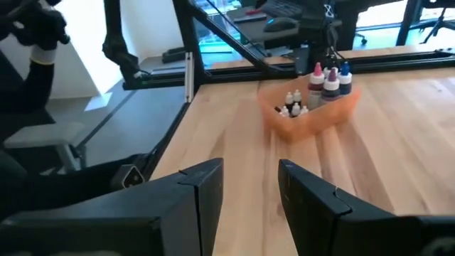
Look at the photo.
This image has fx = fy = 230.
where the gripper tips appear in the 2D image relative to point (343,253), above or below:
Above
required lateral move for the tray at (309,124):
Right
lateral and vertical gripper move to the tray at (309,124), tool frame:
Right: 6 inches; down: 4 inches
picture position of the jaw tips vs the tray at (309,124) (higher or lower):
Lower
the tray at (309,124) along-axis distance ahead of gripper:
13 inches
